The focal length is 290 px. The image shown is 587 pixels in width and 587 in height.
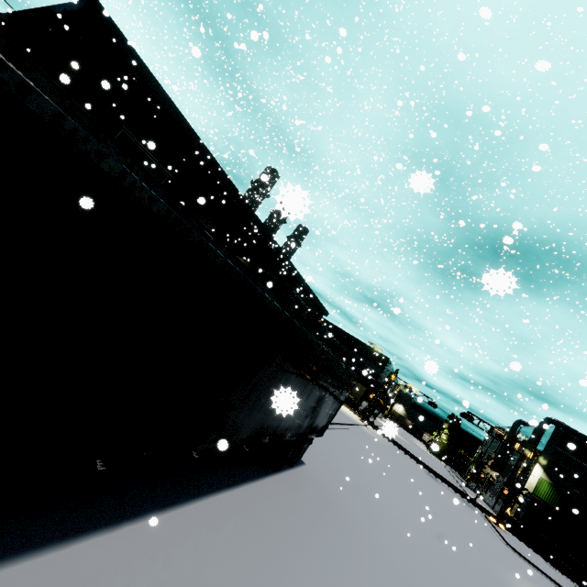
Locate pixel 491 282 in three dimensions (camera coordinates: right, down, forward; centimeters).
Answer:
(124, -7, 184)

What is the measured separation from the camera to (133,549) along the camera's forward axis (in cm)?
405

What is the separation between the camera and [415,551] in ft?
35.1

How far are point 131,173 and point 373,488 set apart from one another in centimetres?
1722

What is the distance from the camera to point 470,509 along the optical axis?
103 feet

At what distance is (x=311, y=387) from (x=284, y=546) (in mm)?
3396

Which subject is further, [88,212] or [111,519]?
[111,519]

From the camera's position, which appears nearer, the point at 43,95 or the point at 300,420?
the point at 43,95

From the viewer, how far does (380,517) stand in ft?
37.8

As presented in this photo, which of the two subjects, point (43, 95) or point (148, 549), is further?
point (148, 549)

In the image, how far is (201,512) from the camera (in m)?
5.54

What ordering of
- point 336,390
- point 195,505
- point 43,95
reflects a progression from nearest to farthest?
point 43,95 → point 195,505 → point 336,390

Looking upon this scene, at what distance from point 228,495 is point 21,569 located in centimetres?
407

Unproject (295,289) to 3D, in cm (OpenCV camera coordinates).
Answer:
(30, -54, 3847)

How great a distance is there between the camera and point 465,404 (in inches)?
336

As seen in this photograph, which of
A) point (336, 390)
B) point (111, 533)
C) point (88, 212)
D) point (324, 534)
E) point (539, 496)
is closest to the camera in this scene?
point (88, 212)

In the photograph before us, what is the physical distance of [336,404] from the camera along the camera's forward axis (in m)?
11.2

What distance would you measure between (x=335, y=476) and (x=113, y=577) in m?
10.7

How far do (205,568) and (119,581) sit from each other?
4.62ft

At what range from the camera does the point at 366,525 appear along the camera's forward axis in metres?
10.0

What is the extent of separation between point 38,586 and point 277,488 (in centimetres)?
620

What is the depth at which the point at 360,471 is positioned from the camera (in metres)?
16.0

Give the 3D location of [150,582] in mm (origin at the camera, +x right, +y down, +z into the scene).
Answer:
(-1852, 3757, 3811)
